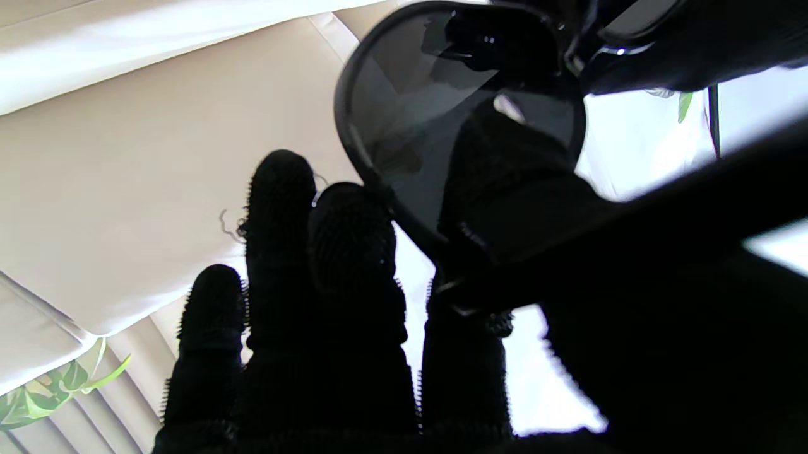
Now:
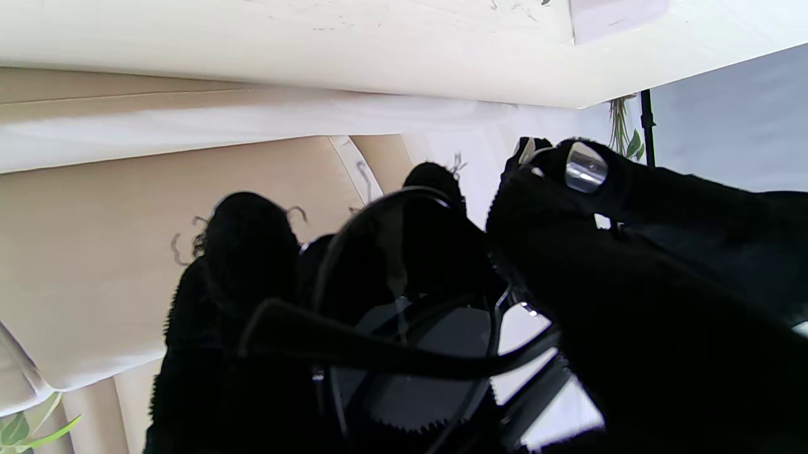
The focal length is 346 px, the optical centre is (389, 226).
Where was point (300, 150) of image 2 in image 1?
[278, 41]
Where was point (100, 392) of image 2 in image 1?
[141, 332]
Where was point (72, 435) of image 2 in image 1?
[128, 371]
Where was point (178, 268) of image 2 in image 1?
[180, 201]
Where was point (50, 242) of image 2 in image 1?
[38, 195]
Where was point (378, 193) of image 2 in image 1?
hidden
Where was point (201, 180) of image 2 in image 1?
[174, 98]
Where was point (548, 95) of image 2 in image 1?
out of view
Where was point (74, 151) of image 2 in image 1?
[22, 89]
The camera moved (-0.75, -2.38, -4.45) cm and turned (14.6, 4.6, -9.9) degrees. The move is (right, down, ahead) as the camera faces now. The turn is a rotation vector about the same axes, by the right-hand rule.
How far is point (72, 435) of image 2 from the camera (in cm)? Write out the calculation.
Match in image 1: (128, 371)
Lens distortion: too large to triangulate
Depth by eye ~ 30.7 cm
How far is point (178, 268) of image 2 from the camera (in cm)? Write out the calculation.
Match in image 1: (180, 201)
Lens distortion: small
With the camera's turn undone = (180, 201) rotated by (-14.6, -4.6, 9.9) degrees = (140, 250)
Parallax in x = 140 - 178 = -38 px
Pixels from centre = 140 - 389 = -249 px
Depth = (focal length * move right - pixels from centre * move ahead) / parallax = (346 * (-0.75) - (-249) * (-4.45)) / (-38) = (-259.5 - 1108.05) / (-38) = -1367.55 / (-38) = 36.0 cm
